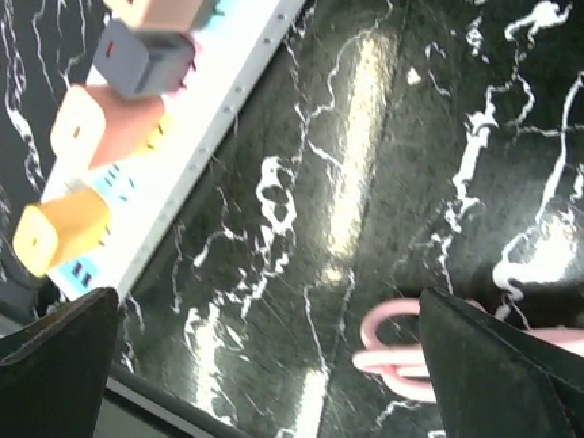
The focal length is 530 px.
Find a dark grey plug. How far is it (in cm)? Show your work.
Pixel: (145, 64)
Endpoints: (96, 52), (186, 73)
Size in pixels = sqrt((186 - 96)^2 + (73 - 52)^2) = 92 px
Real size ≈ 4.2 cm
Depth = focal length * real size / size in pixels = 530 * 4.2 / 92 = 24.2 cm
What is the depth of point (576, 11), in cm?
20.0
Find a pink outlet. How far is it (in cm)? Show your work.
Pixel: (99, 128)
Endpoints: (55, 119), (145, 141)
Size in pixels = sqrt((145 - 55)^2 + (141 - 119)^2) = 93 px
Real size ≈ 4.5 cm
Depth = focal length * real size / size in pixels = 530 * 4.5 / 93 = 25.6 cm
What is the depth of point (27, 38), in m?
0.355
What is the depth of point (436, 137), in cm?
24.1
